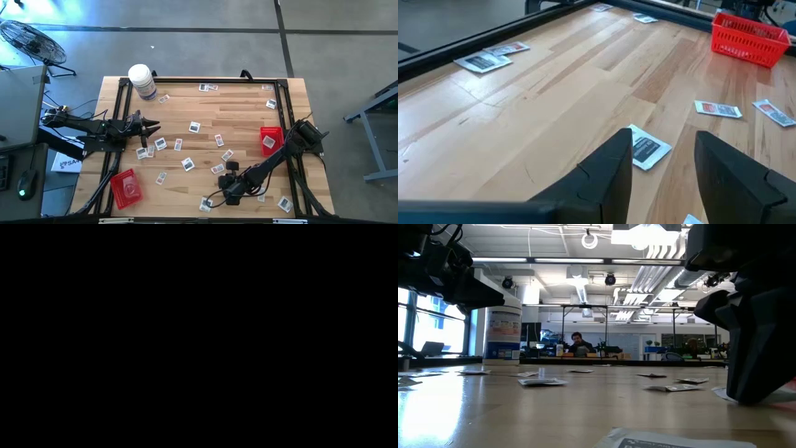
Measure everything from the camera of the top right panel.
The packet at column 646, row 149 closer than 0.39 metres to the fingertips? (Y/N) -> Y.
